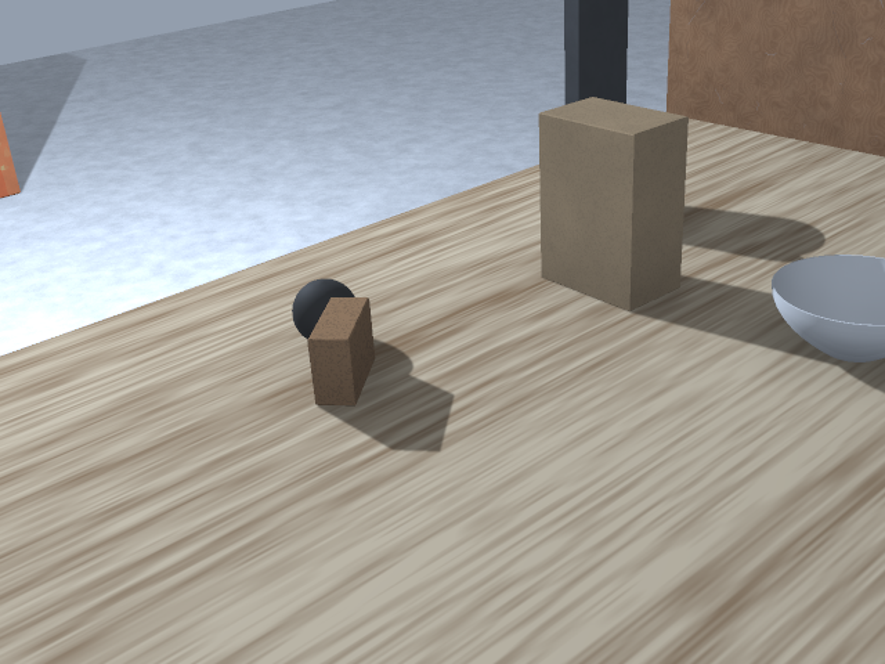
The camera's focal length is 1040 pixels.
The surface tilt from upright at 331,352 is 0°.
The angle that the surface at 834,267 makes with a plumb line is 19°.
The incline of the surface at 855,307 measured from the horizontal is 42°.
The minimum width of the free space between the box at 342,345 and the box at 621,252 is 16.0 cm.
